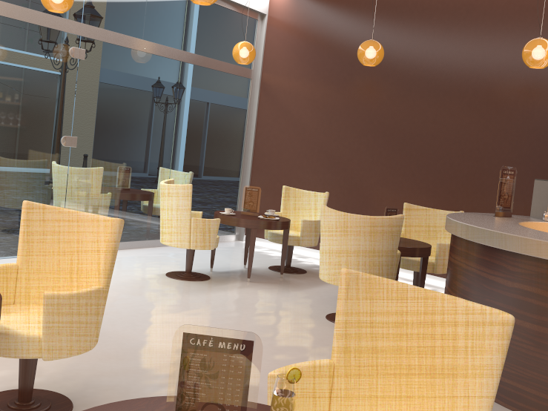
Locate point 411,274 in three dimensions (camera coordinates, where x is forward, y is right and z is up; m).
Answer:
(8.62, 1.79, -0.90)

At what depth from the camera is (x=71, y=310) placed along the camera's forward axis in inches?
123

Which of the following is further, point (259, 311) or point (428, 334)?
point (259, 311)

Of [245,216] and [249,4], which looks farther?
[249,4]

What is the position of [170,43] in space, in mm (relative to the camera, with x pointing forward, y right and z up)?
(8513, -1353, 2113)

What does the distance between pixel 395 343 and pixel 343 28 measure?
7.38m

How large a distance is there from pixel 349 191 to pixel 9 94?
14.9ft

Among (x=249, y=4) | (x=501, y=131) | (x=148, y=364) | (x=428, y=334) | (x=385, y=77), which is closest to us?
(x=428, y=334)

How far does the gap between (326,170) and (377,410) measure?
702 centimetres

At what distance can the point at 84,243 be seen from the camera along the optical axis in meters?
3.63

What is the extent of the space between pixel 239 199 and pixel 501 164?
4.07 meters

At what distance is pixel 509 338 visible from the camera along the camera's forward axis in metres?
1.98

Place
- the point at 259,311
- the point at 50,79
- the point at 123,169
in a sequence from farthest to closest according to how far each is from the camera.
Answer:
the point at 123,169, the point at 50,79, the point at 259,311

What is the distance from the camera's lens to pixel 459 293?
14.4 feet

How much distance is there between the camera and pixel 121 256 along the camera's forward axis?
789 centimetres

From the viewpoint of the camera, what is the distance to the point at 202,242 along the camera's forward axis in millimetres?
6782

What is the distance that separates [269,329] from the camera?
5373 mm

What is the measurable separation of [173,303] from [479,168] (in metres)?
4.09

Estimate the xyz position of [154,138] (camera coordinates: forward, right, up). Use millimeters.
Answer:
(8527, -1550, 873)

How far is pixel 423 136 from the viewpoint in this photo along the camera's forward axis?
27.6 feet

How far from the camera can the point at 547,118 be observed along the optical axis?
7.16 metres

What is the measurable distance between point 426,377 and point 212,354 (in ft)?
3.72

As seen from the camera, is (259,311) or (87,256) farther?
(259,311)
